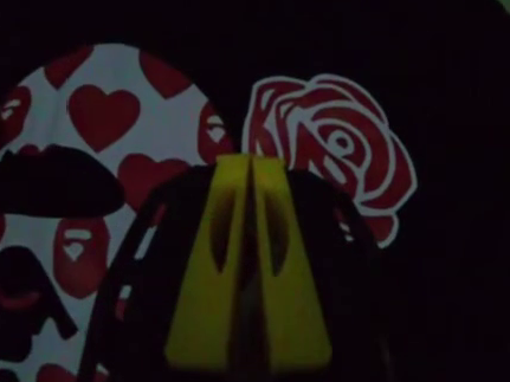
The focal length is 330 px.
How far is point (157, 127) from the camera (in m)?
0.21
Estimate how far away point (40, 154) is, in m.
0.20
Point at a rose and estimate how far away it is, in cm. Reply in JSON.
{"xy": [334, 140], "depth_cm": 21.8}
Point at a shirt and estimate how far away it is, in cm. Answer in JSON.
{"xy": [458, 70], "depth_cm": 24.2}
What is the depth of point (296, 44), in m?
0.24
